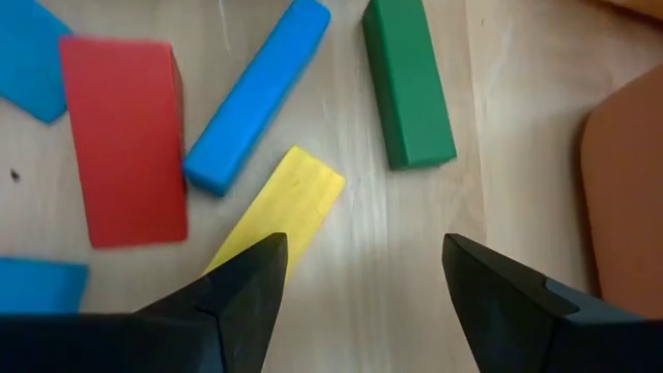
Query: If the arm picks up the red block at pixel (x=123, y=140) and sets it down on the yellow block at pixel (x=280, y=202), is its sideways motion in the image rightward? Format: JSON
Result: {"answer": "yes"}
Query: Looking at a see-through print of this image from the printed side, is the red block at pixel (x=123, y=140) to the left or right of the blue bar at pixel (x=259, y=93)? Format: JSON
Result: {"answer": "left"}
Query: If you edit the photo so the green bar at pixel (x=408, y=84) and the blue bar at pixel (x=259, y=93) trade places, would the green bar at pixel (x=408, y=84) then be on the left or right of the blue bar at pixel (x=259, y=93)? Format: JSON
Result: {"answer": "left"}
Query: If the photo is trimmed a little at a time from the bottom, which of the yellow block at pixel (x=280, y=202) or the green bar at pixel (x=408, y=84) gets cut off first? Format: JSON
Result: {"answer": "the yellow block"}
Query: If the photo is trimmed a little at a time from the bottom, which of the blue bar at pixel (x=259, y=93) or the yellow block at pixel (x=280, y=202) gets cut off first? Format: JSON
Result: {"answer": "the yellow block"}
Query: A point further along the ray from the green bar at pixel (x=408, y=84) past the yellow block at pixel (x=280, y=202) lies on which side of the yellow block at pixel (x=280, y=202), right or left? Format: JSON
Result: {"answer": "left"}
